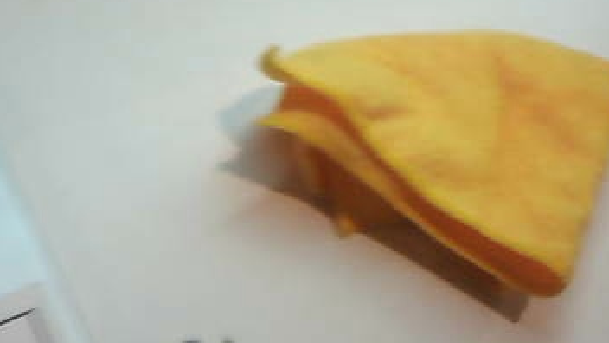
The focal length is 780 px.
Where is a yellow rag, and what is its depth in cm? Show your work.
Position in the image: (474, 135)
Edges: (274, 78), (597, 186)
Size in the image = √((597 - 274)² + (186 - 78)²) = 341 px
Real size ≈ 14.3 cm
Distance from the camera = focal length · real size / size in the image = 780 · 14.3 / 341 = 32.7 cm
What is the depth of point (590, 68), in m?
0.378
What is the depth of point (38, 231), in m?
0.286
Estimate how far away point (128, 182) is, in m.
0.309
